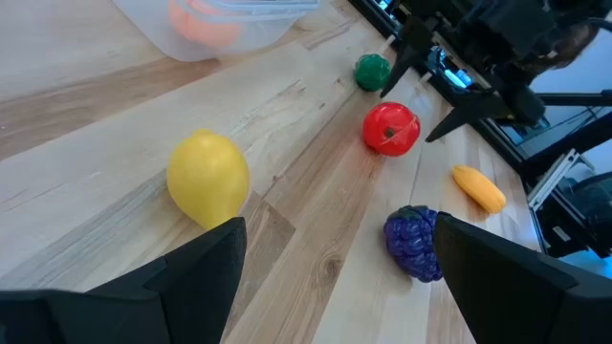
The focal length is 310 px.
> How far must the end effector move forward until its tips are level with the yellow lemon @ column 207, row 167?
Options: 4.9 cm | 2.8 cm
4.9 cm
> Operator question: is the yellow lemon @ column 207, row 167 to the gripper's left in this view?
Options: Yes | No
Yes
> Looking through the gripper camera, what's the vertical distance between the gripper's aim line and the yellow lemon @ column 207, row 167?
up by 0.7 cm
